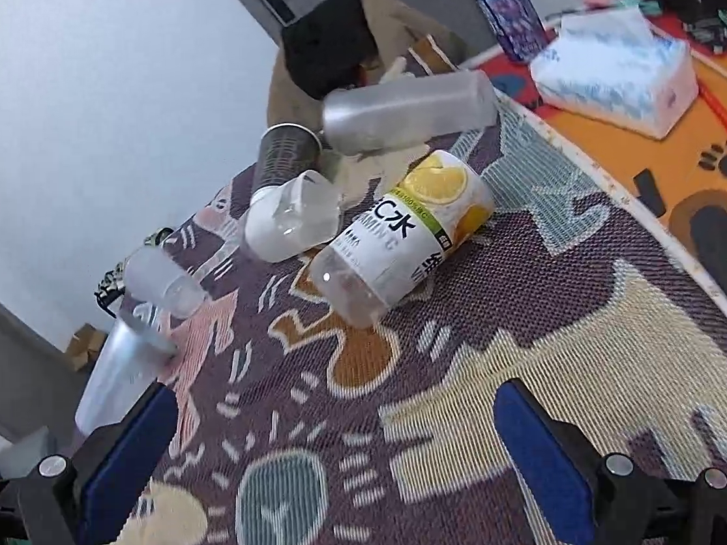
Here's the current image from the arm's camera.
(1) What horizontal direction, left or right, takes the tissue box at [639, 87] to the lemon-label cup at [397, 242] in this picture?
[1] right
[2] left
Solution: 2
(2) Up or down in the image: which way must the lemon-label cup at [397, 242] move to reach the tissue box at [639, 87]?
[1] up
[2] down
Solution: 1
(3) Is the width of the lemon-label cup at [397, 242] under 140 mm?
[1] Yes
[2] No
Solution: 1
